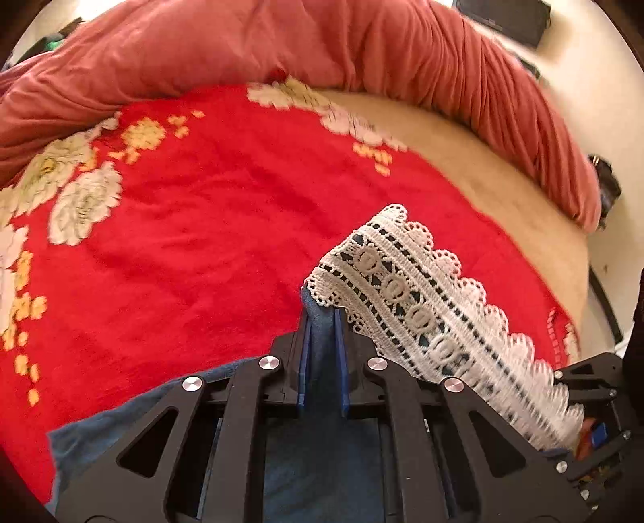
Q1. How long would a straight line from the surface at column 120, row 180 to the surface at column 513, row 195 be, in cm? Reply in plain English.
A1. roughly 57 cm

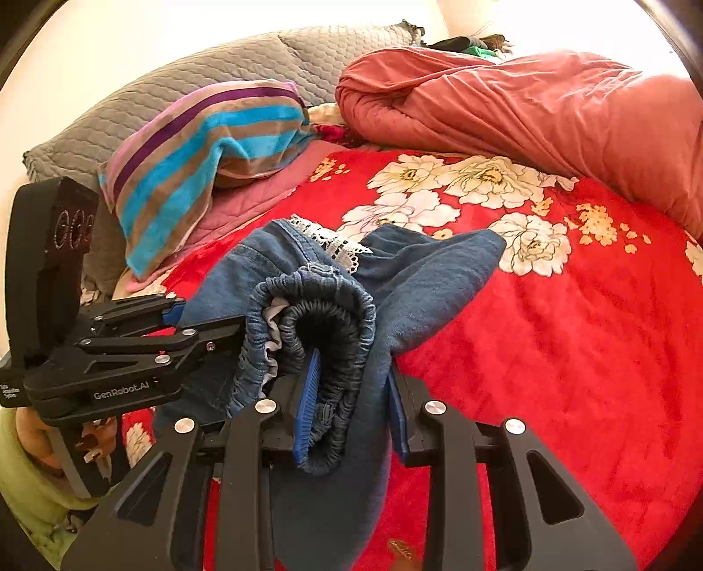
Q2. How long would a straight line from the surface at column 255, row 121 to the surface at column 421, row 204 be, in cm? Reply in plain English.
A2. roughly 46 cm

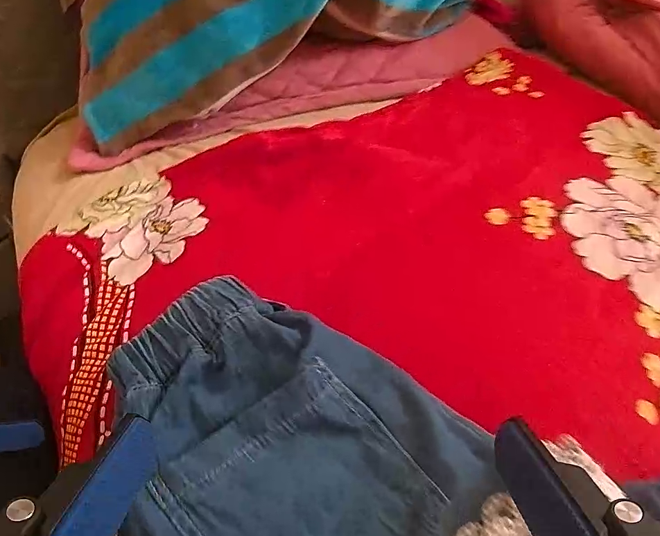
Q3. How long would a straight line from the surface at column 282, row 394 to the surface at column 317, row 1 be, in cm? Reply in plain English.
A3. roughly 40 cm

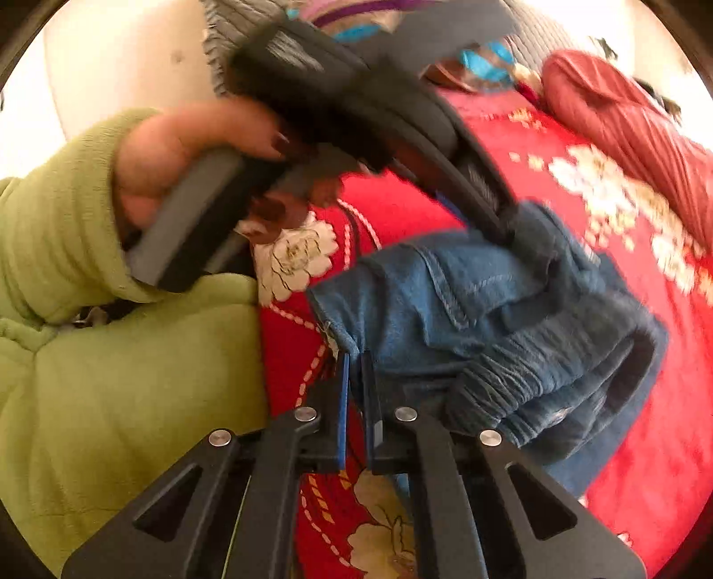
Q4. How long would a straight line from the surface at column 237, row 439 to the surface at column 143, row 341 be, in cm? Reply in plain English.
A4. roughly 14 cm

